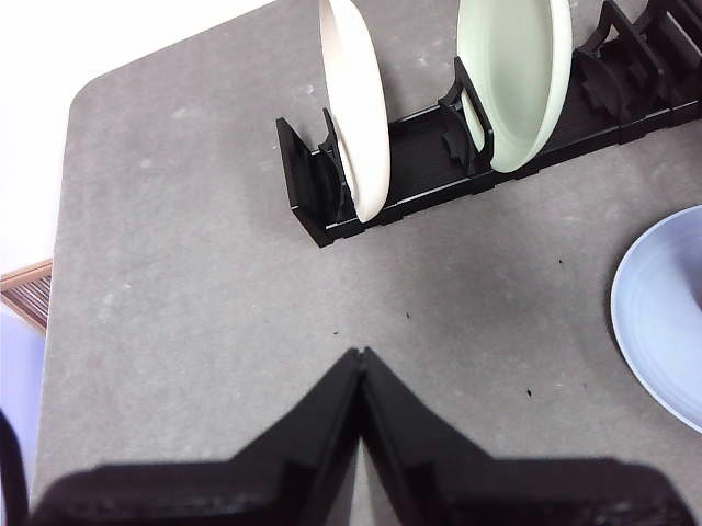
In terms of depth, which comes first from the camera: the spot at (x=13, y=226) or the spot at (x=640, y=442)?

spot at (x=640, y=442)

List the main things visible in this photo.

A black rack holding a white and a pale green dish, a light blue dish, a grey surface and dark gripper fingers are in view.

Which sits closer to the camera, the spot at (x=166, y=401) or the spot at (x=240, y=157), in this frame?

spot at (x=166, y=401)

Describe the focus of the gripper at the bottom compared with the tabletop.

The gripper is blurry; the tabletop is sharper.

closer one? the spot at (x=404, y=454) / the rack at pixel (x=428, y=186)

spot at (x=404, y=454)

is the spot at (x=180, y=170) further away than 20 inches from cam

Yes.

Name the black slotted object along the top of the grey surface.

a dish rack

